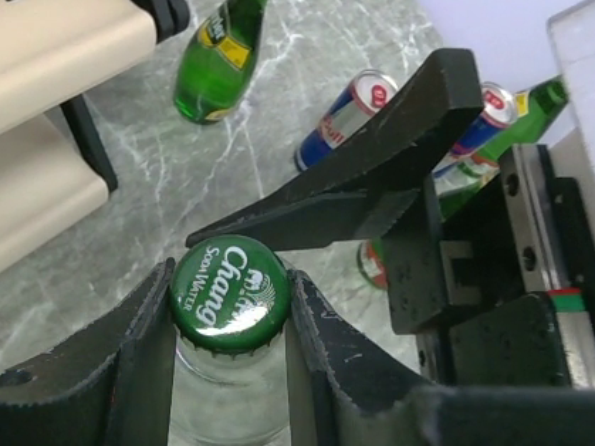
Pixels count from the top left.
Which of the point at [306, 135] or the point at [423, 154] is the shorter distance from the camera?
the point at [423, 154]
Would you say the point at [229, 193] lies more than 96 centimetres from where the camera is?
no
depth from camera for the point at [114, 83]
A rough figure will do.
about 55 centimetres
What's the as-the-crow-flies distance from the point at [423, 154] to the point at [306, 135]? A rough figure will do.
about 47 centimetres
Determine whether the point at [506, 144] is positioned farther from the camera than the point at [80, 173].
yes
